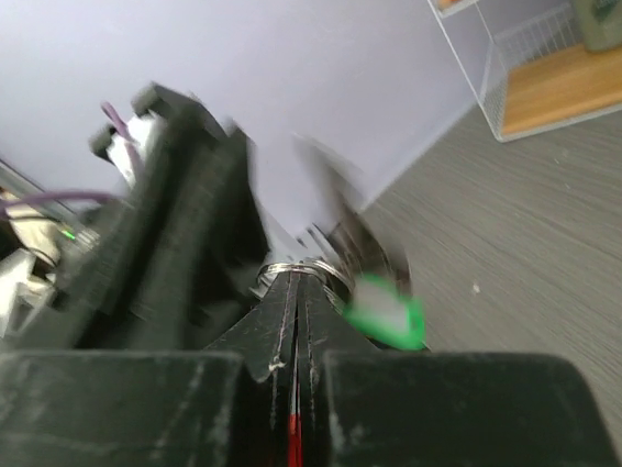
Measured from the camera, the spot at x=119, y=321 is 144 mm away.
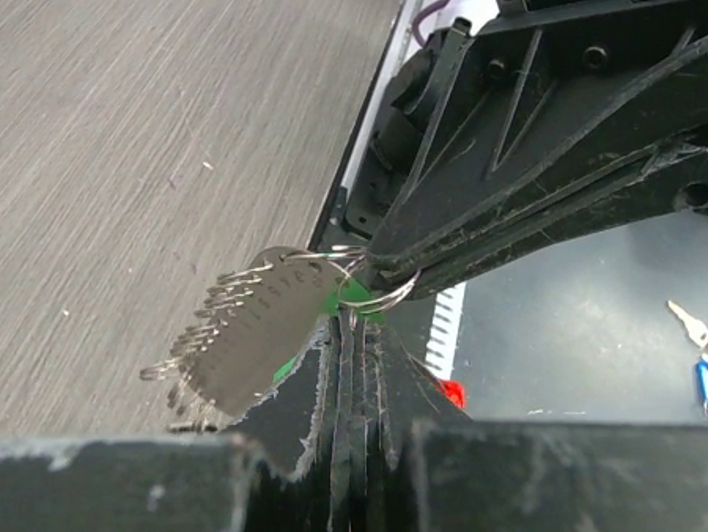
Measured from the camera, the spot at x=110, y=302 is 404 mm away.
